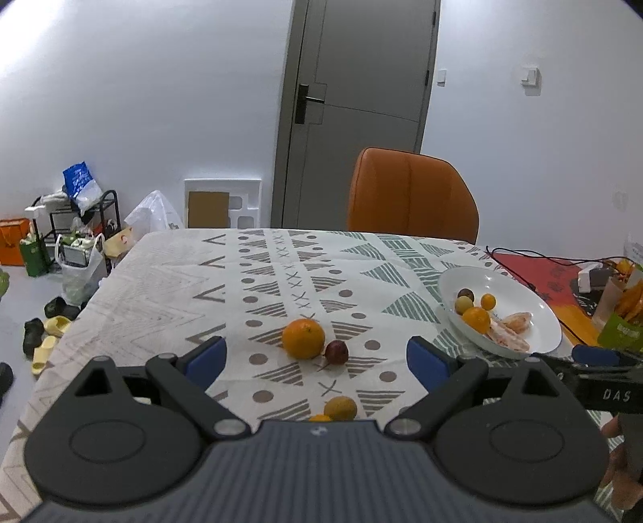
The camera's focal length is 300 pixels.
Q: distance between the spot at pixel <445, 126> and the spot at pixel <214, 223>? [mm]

About 1439mm

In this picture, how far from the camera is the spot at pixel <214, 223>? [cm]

About 166.0cm

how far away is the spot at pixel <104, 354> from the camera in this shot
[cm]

About 23.8cm

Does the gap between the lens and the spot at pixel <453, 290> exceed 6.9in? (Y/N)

Y

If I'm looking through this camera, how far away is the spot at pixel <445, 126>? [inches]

About 56.3in

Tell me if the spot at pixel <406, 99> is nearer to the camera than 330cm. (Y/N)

Y

